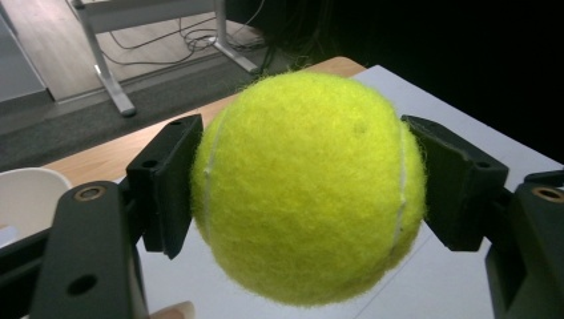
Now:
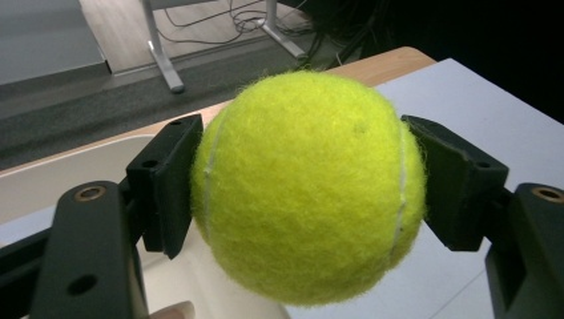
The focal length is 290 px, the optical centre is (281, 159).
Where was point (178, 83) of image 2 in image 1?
[129, 106]
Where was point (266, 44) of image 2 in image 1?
[219, 61]
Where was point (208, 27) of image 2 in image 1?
[158, 47]
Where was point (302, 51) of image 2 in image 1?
[255, 65]
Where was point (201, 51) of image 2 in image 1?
[152, 72]
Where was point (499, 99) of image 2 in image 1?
[422, 99]
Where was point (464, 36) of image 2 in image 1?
[401, 43]
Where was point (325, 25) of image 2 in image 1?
[276, 39]
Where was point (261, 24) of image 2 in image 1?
[212, 42]
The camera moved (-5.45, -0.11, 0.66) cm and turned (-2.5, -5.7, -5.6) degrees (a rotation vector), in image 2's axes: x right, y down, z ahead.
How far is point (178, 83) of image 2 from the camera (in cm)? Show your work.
Same point in image 1: (129, 106)
Lens distortion: small
With the camera's turn undone = (129, 106) rotated by (2.5, 5.7, 5.6) degrees = (169, 83)
Parallax in x = 169 − 178 = -9 px, too small to triangulate
Depth ≈ 152.6 cm
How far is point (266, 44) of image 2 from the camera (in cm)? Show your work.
Same point in image 1: (219, 61)
Lens distortion: small
With the camera's turn undone = (219, 61) rotated by (2.5, 5.7, 5.6) degrees = (258, 44)
Parallax in x = 258 − 266 = -8 px, too small to triangulate
Depth ≈ 195.3 cm
